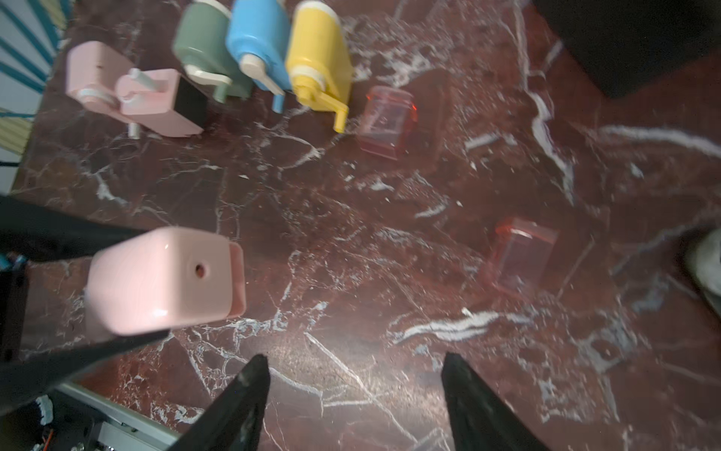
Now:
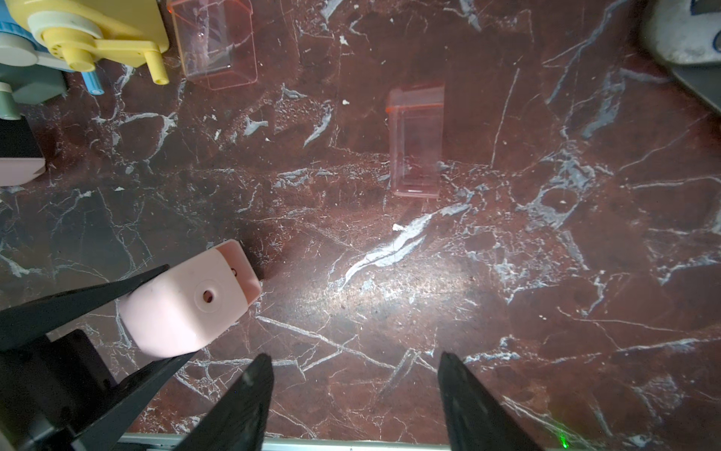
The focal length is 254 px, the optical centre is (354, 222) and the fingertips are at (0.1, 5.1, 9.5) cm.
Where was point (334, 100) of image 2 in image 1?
[451, 198]
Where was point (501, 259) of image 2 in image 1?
[546, 378]
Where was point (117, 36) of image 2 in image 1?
[330, 94]
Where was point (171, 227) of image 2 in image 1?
[270, 223]
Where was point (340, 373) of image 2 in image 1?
[360, 424]
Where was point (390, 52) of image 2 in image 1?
[504, 188]
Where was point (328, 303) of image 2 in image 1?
[379, 349]
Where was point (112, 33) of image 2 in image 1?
[329, 91]
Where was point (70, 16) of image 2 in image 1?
[320, 75]
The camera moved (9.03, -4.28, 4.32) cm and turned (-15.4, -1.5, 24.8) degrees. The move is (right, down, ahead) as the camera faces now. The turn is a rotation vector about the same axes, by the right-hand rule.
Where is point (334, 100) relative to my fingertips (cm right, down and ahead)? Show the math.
Same point in image 1: (451, 198)
Lens distortion: small
With the camera's turn undone = (451, 198) rotated by (15.4, 1.5, -24.8) degrees = (431, 82)
Parallax in x = 431 - 334 = 97 px
Pixels from centre = 431 - 354 = 77 px
Depth = (focal length * move right - pixels from centre * move ahead) / parallax = (254 * 9.03 - 77 * 4.32) / 97 = (2293.62 - 332.64) / 97 = 1960.98 / 97 = 20.2 cm
Right of the camera ≈ -1.6 cm
Down from the camera ≈ -9.0 cm
From the fingertips = (right, down, depth) - fingertips = (-1.6, -9.0, 20.2) - (0.1, 5.1, 9.5) = (-1.7, -14.1, 10.7) cm
Between the fingers? no
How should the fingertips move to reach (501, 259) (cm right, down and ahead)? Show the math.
Same point in image 1: (546, 378)
Lens distortion: small
With the camera's turn undone = (546, 378) rotated by (15.4, 1.5, -24.8) degrees = (573, 213)
Parallax in x = 573 - 501 = 72 px
Pixels from centre = 573 - 354 = 219 px
Depth = (focal length * move right - pixels from centre * move ahead) / parallax = (254 * 9.03 - 219 * 4.32) / 72 = (2293.62 - 946.08) / 72 = 1347.54 / 72 = 18.7 cm
Right of the camera = (x - centre x) * depth / focal length = (501 - 354) * 18.7 / 254 = 10.8 cm
Down from the camera = (y - centre y) * depth / focal length = (259 - 222) * 18.7 / 254 = 2.7 cm
From the fingertips = (right, down, depth) - fingertips = (10.8, 2.7, 18.7) - (0.1, 5.1, 9.5) = (10.7, -2.4, 9.2) cm
Between the fingers? no
